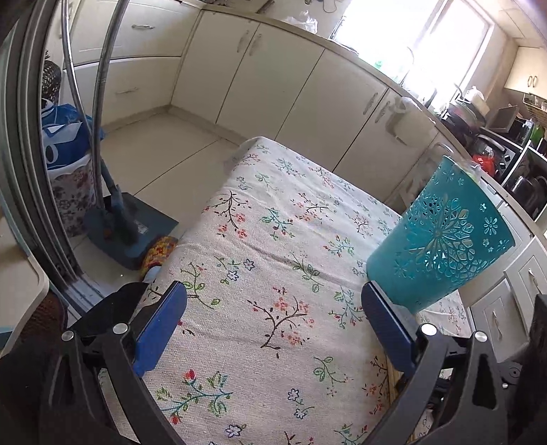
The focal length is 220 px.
Input: What's the distance to the spot at (165, 110) from the camera position, in mm?
Output: 1149
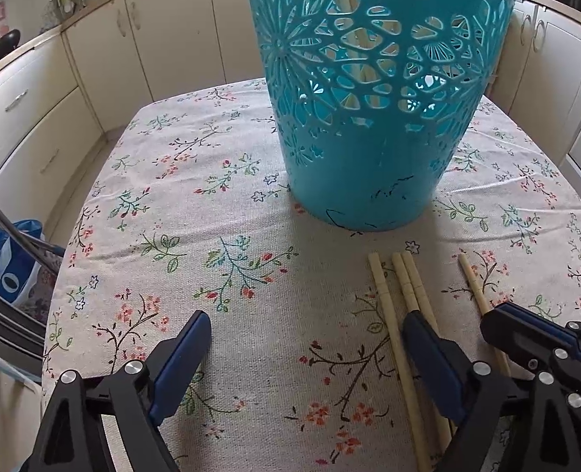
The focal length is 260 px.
Input: What's the distance to the spot at (139, 209) from the camera position, in mm?
Output: 171
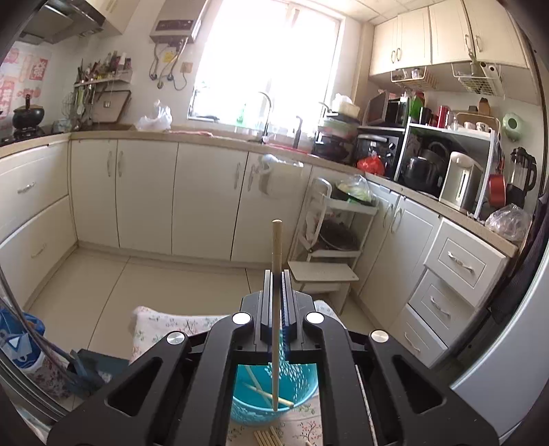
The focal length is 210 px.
Input: What's the distance to the spot at (180, 122) from the camera position, in mm?
Output: 1338
